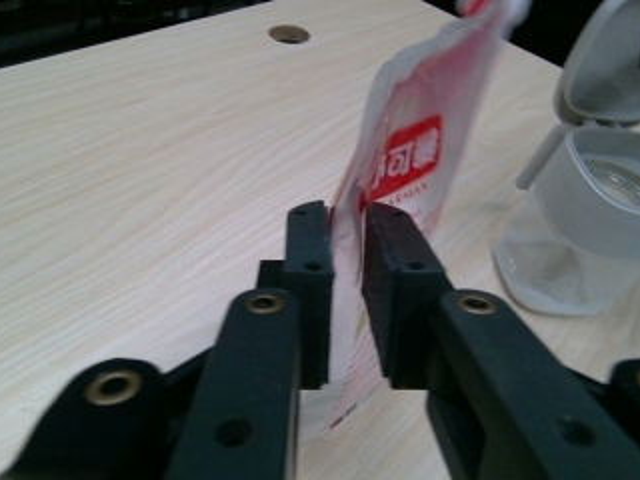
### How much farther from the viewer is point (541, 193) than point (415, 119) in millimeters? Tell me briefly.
147 mm more distance.

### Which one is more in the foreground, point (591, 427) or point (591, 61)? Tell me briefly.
Point (591, 427) sits closer.

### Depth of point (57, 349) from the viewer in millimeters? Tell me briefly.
Around 238 mm.

